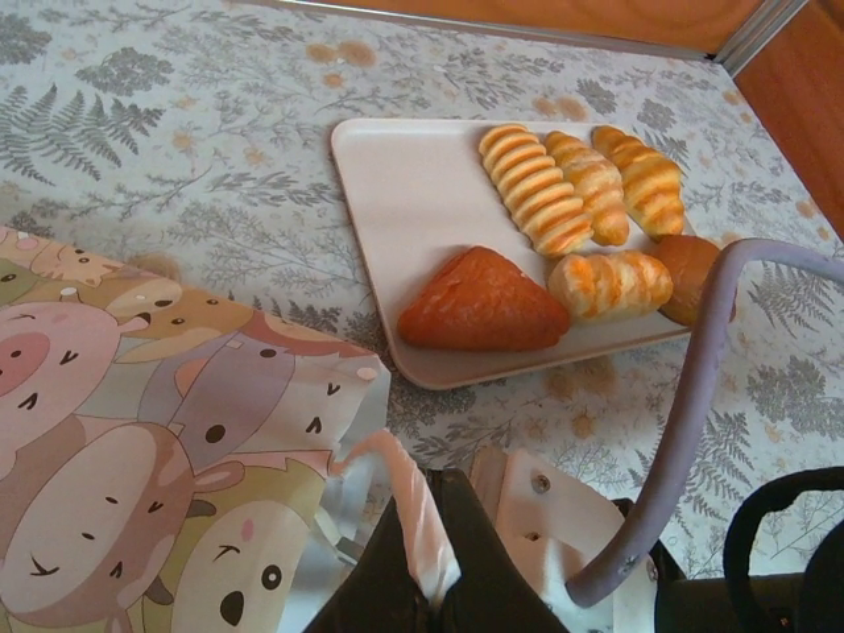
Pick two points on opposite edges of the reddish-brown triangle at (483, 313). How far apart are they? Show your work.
True span ~ 8.6 cm
Edges: (483, 247), (483, 350)
Apparent span = 350 - 247 = 103 px
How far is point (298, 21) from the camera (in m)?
0.534
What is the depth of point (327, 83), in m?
0.506
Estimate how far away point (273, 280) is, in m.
0.391
